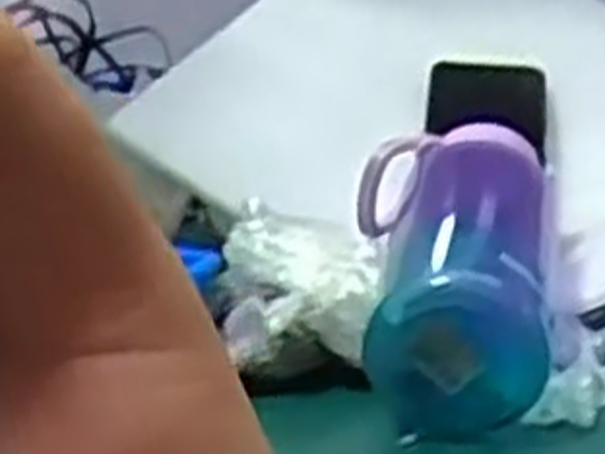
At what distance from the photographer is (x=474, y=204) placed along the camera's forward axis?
753mm

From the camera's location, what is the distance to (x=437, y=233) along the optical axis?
745 mm

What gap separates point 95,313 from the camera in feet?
0.505

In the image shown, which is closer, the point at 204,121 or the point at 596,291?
the point at 596,291

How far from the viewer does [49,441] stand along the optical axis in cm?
15.2

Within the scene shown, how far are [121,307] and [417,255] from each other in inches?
23.02

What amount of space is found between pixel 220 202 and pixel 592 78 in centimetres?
28.0

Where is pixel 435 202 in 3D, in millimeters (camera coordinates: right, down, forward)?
(71, -13, 744)

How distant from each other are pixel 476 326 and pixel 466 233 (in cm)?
12.2

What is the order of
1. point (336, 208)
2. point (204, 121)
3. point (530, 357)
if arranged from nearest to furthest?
point (530, 357)
point (204, 121)
point (336, 208)

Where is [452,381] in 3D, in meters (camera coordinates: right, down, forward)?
(0.069, 0.071, 0.638)

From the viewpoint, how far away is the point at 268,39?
0.945 metres

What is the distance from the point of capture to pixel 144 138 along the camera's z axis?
0.921 m

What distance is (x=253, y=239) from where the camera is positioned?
75.1 cm

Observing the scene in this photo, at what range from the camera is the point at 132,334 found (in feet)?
0.507

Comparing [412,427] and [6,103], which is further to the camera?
[412,427]

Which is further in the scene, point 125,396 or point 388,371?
point 388,371

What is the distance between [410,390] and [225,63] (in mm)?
327

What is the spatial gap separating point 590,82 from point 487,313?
0.333 meters

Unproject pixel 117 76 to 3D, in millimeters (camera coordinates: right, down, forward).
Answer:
(-160, -131, 1245)

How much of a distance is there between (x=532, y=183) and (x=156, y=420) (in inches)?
25.04

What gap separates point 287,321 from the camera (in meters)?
0.701

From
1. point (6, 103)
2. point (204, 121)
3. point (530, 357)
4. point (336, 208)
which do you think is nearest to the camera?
point (6, 103)
